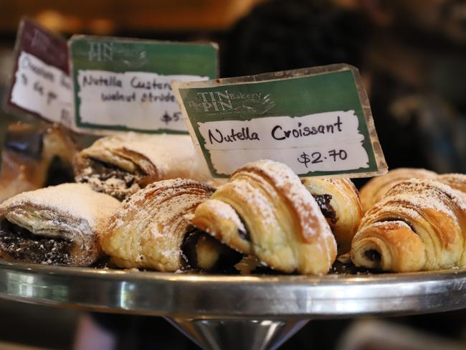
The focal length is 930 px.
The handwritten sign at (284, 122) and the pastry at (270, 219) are 7.3 cm apart.
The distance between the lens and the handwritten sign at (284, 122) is 56.3 cm.
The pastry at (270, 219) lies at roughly 51.8 cm from the camera.
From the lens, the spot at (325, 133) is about 55.8 cm away.
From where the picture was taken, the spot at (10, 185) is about 68.8 cm away.
